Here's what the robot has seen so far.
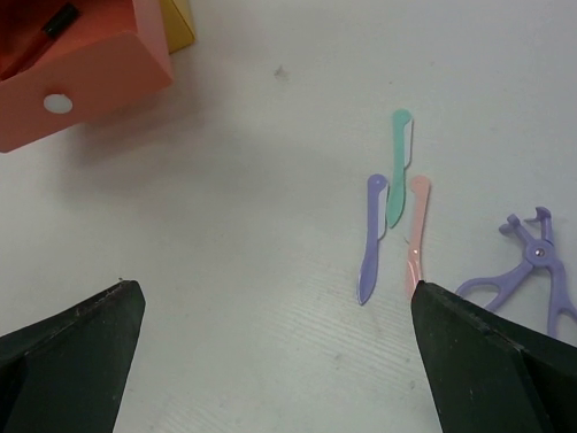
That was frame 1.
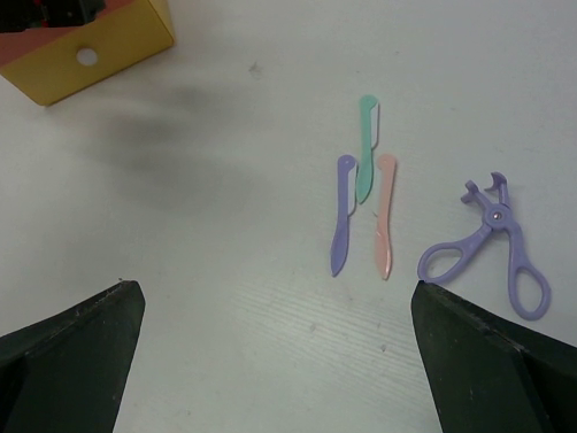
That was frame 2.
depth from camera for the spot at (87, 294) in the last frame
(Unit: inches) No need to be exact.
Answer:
16
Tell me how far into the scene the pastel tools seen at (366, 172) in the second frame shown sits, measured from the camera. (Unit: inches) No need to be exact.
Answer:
15
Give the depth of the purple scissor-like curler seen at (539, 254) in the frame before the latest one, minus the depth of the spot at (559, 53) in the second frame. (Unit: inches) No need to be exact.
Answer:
-3
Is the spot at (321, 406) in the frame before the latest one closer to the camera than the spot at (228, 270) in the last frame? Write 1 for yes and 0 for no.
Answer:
1
